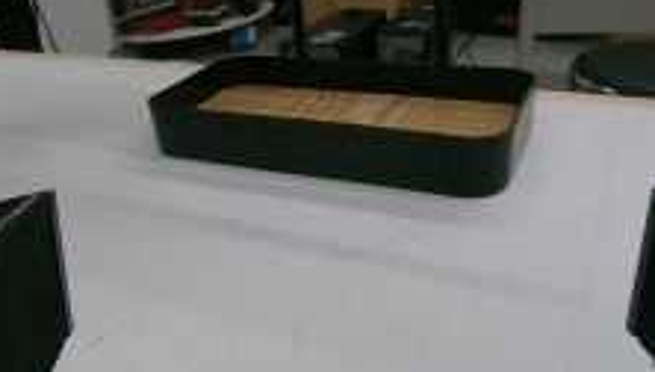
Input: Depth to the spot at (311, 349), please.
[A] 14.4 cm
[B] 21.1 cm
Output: [B] 21.1 cm
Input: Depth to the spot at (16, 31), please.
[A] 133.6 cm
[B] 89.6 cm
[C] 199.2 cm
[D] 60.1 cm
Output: [A] 133.6 cm
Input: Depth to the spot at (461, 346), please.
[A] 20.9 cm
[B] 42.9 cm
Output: [A] 20.9 cm
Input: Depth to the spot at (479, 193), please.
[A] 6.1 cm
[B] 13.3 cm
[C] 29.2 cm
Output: [C] 29.2 cm
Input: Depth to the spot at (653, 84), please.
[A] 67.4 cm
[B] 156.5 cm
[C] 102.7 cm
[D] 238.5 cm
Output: [C] 102.7 cm
